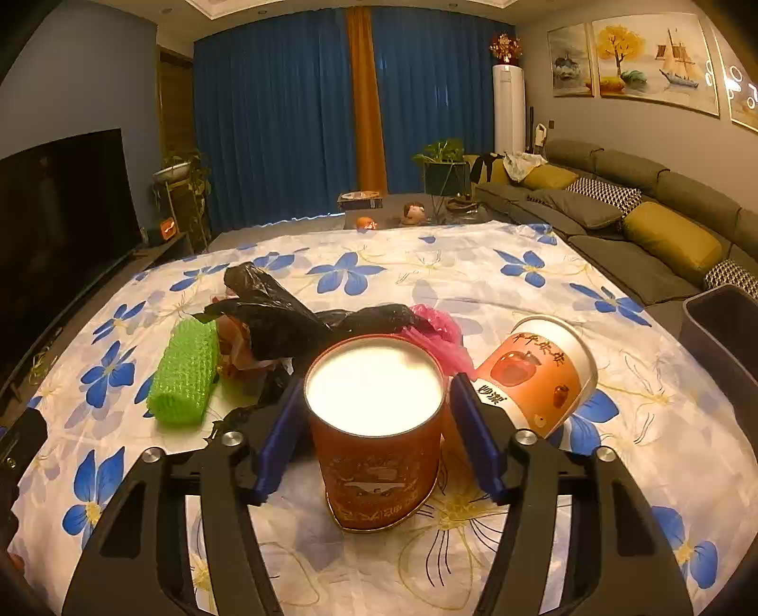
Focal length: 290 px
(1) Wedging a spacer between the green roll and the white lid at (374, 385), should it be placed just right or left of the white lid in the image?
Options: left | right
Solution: left
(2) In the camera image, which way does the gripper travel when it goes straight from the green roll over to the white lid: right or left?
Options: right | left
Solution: right
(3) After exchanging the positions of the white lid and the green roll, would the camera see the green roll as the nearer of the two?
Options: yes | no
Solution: yes
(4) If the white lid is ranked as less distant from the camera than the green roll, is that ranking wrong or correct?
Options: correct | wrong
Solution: correct
